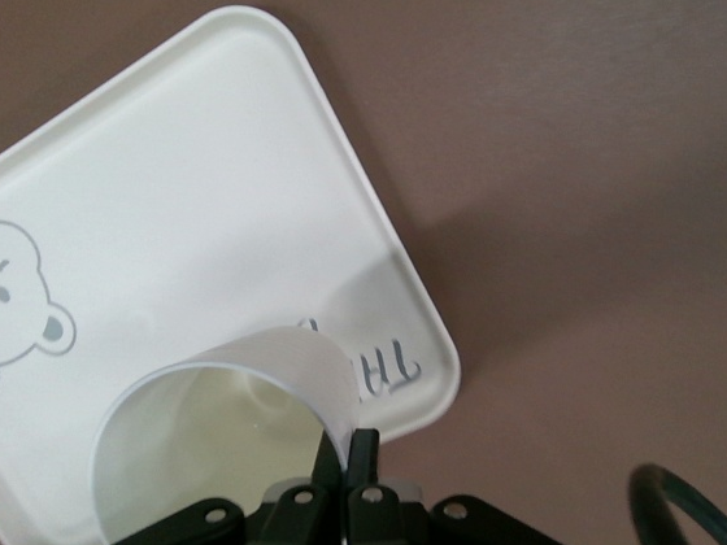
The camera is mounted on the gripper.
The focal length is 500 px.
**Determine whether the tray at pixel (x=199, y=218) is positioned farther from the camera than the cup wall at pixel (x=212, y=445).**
Yes.

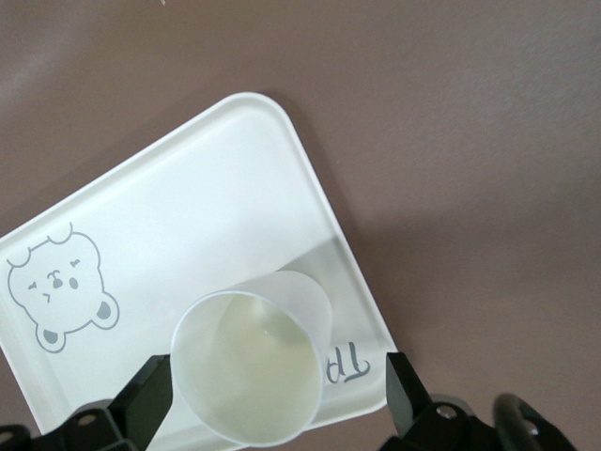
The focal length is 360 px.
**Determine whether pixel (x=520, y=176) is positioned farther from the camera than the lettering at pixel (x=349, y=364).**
No.

